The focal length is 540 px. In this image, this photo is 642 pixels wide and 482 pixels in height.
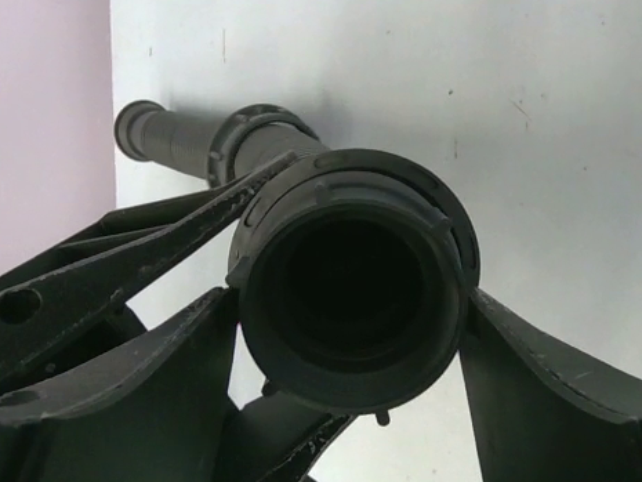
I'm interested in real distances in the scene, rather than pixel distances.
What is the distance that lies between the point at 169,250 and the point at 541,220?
0.166 metres

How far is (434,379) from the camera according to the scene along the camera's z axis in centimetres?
13.0

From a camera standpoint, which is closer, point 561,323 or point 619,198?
point 619,198

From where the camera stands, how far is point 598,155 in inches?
8.41

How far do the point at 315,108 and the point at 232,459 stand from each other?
24.0cm

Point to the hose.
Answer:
(199,142)

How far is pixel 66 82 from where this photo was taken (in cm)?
63.2

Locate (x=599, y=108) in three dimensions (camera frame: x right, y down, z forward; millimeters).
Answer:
(113, -54, 211)

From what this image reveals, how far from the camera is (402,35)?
0.288 metres

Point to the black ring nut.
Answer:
[351, 278]

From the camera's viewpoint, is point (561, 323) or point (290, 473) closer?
point (290, 473)

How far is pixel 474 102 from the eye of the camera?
0.257 meters

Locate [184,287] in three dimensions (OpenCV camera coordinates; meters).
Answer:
(-0.129, 0.045, 0.520)

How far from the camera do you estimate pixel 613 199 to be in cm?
21.1

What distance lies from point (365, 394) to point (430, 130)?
0.181 metres

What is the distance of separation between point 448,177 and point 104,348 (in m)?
0.178

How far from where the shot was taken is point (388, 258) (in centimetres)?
15.4

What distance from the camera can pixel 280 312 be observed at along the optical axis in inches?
5.57
